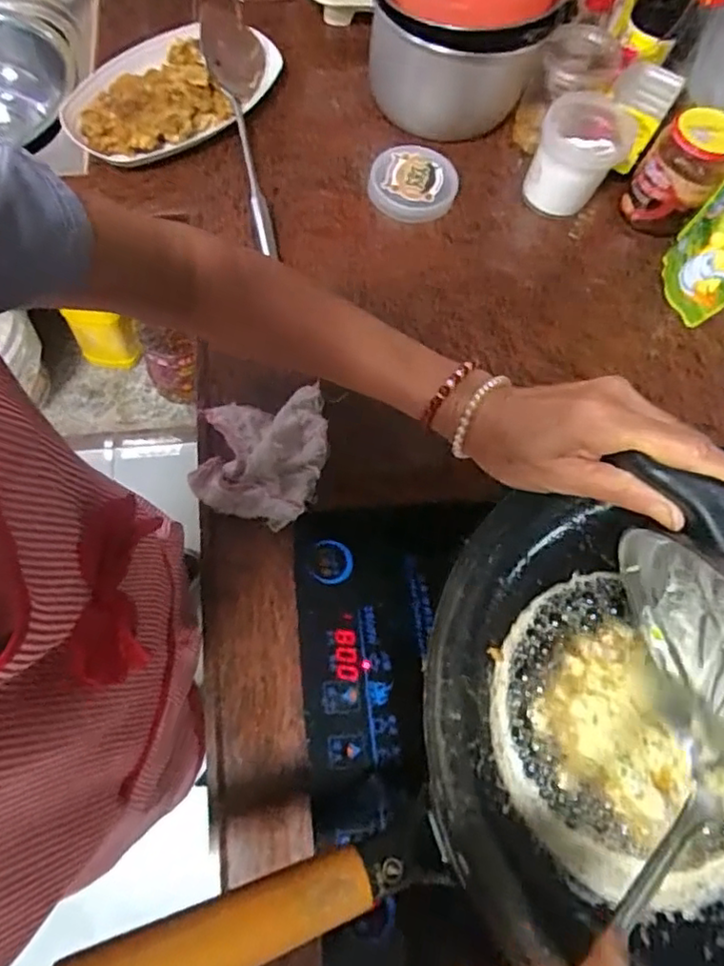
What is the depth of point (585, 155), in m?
0.667
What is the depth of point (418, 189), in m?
0.720
